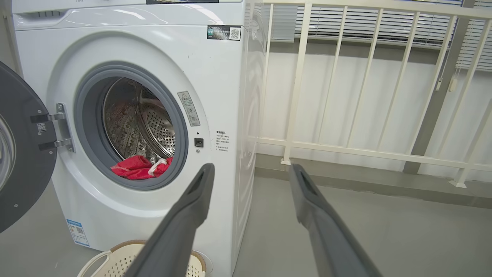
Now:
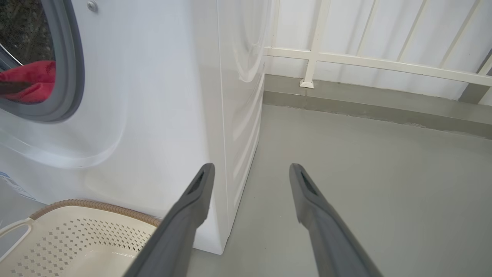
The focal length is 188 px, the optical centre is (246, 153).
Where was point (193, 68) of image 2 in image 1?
[233, 173]
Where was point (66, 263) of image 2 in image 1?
out of view
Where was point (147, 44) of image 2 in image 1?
[218, 165]
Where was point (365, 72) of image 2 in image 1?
[328, 154]
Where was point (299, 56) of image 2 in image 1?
[278, 143]
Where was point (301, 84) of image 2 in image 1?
[281, 161]
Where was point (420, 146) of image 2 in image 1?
[371, 208]
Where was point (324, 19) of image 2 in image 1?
[294, 122]
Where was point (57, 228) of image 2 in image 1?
[120, 261]
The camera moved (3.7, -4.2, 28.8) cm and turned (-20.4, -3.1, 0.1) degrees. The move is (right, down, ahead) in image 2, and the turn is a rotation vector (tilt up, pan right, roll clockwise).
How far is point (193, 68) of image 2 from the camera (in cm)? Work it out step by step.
Same point in image 1: (233, 173)
Lens distortion: small
Corrected for the turn = (233, 173) rotated by (20.4, 3.1, -0.1) degrees = (243, 105)
Shift in x = 243 - 193 = 50 px
Pixels from centre = 243 - 246 = -3 px
Depth = (focal length * move right - pixels from centre * move ahead) / shift = (188 * 3.7 - (-3) * 28.8) / 50 = (695.6 - (-86.4)) / 50 = 782 / 50 = 15.6 cm
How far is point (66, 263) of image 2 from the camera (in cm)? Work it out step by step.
Same point in image 1: out of view, so can't triangulate
Depth by eye: about 38.0 cm
